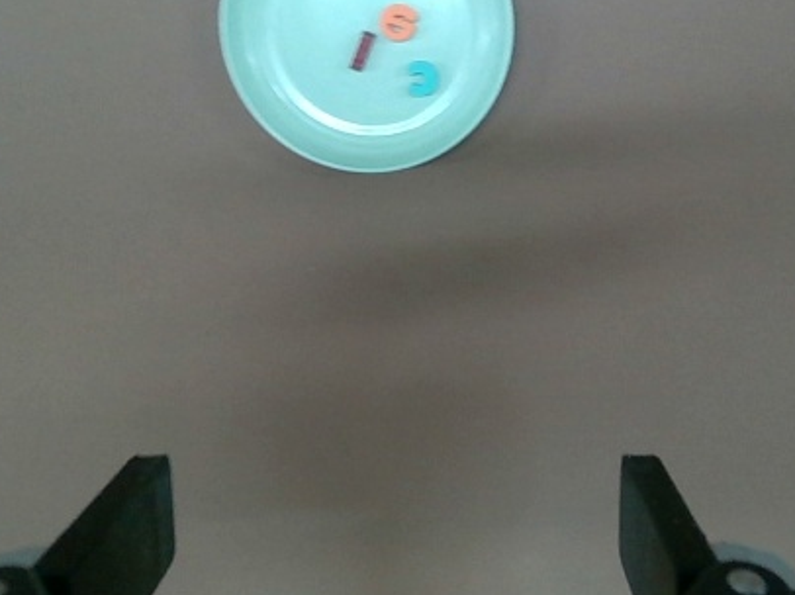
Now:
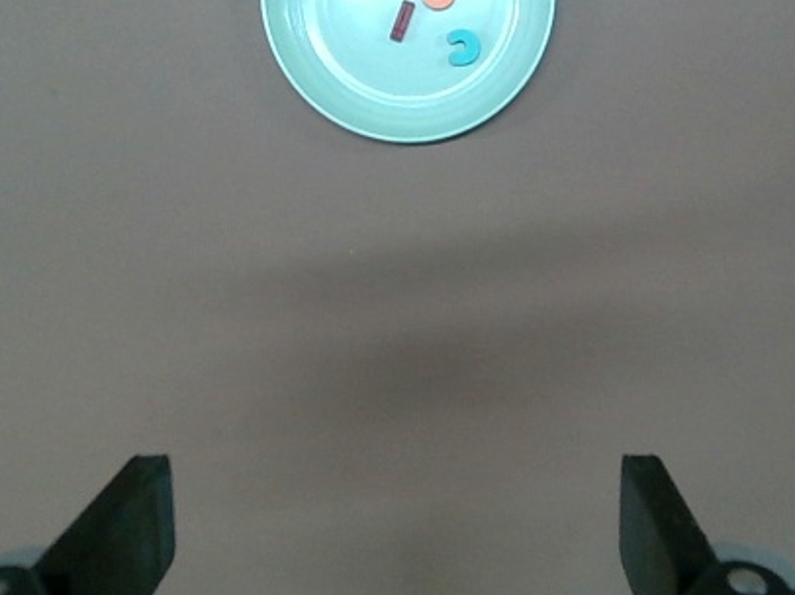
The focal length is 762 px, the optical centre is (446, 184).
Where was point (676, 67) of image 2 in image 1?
[633, 104]
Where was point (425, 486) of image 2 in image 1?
[378, 488]
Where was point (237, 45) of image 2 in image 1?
[200, 69]
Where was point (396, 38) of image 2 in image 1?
[356, 67]
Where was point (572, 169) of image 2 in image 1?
[527, 199]
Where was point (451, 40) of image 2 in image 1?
[410, 71]
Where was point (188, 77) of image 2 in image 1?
[152, 98]
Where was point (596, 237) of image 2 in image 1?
[547, 265]
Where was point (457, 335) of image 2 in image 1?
[411, 351]
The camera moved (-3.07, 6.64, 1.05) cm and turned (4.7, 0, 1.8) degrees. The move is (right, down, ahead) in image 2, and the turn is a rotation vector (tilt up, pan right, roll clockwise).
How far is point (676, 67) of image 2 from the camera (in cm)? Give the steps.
Match in image 1: (633, 104)
Lens distortion: small
Corrected for the turn = (633, 104) rotated by (-4.7, 0, -1.8) degrees = (630, 161)
Shift in y = 161 - 67 = 94 px
Pixels from centre = 161 - 184 = -23 px
Depth = (focal length * move down - pixels from centre * move ahead) / shift = (762 * 6.64 - (-23) * 1.05) / 94 = (5059.68 - (-24.15)) / 94 = 5083.83 / 94 = 54.1 cm
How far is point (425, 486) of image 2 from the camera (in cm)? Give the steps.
Match in image 1: (378, 488)
Lens distortion: small
Corrected for the turn = (378, 488) rotated by (-4.7, 0, -1.8) degrees = (386, 565)
Shift in y = 565 - 486 = 79 px
Pixels from centre = 565 - 184 = 381 px
Depth = (focal length * move down - pixels from centre * move ahead) / shift = (762 * 6.64 - 381 * 1.05) / 79 = (5059.68 - 400.05) / 79 = 4659.63 / 79 = 59.0 cm
